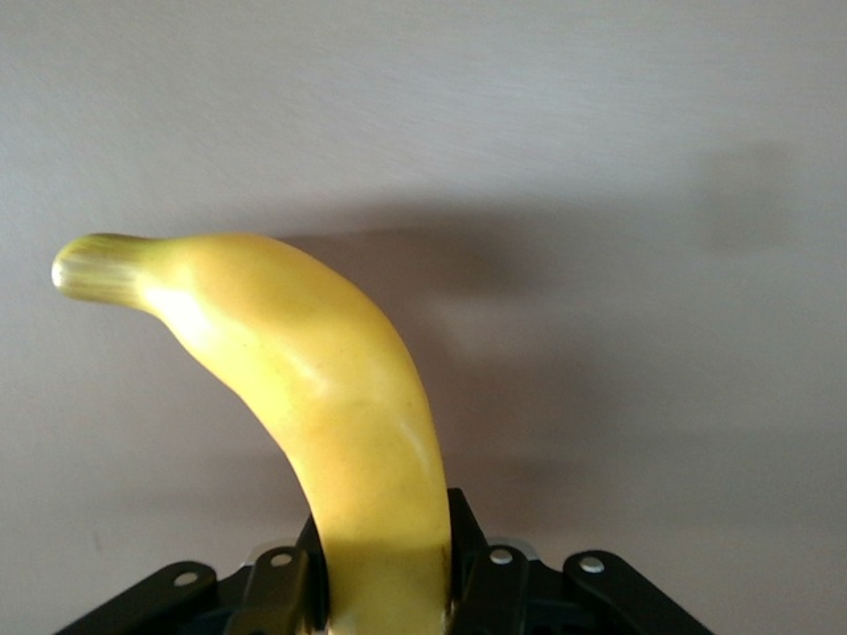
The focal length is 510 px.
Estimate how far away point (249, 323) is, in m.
0.108
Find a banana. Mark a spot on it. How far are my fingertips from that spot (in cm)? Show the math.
Where the fingertips would meet: at (395, 517), depth ≈ 16.4 cm
Banana: at (286, 331), depth ≈ 10.8 cm
Ahead = object depth − fingertip depth = 10.8 − 16.4 = -5.6 cm
Right of the fingertips ≈ -1.9 cm
Down from the fingertips ≈ -6.1 cm
Straight-line distance = √(ahead² + right² + down²) = √((-5.6)² + (-1.9)² + (-6.1)²) = 8.5 cm
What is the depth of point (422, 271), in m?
0.155
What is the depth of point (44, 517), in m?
0.192
